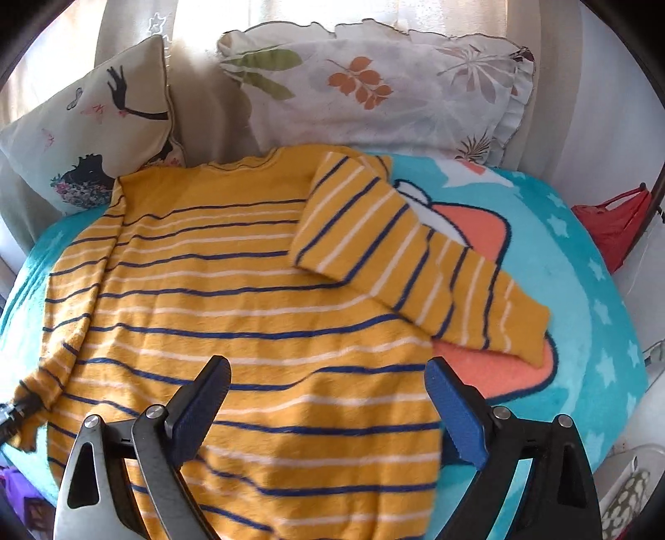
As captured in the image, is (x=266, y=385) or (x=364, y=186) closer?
(x=266, y=385)

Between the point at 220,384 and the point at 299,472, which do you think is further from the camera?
the point at 299,472

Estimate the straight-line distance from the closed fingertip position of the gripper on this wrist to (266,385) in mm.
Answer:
57

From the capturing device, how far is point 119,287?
19.3 cm

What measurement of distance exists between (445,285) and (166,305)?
0.234m

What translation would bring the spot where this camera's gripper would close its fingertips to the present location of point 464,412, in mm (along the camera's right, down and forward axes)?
(44, 6, -59)

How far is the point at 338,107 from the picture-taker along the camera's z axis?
297 millimetres

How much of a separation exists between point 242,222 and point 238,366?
146mm

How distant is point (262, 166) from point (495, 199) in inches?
13.19

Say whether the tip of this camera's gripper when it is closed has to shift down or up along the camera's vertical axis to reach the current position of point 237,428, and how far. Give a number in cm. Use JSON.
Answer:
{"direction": "down", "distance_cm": 5.3}

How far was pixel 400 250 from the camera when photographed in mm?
208

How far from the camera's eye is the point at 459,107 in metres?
0.292

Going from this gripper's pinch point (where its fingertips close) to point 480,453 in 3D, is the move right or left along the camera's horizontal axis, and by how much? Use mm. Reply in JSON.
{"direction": "right", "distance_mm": 43}

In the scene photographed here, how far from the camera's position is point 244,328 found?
6.91 inches

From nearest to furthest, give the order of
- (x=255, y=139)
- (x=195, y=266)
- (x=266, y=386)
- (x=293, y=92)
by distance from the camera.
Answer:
(x=266, y=386) → (x=195, y=266) → (x=293, y=92) → (x=255, y=139)

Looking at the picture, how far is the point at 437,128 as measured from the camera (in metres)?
0.319

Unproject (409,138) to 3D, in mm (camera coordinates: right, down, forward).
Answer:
(123, -226, 338)

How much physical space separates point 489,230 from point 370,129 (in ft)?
0.726

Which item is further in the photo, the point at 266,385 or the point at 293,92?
the point at 293,92

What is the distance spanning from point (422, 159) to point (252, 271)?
31.1cm

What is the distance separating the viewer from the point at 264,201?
0.860 ft

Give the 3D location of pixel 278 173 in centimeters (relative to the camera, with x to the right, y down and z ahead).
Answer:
(-6.3, -13.6, 29.1)

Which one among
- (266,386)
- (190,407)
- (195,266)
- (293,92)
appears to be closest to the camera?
(190,407)

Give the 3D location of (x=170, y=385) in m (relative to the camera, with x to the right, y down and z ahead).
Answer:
(-0.113, 0.072, 0.147)

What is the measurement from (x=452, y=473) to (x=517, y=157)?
533mm

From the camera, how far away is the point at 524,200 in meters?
0.322

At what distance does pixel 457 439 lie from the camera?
0.070 m
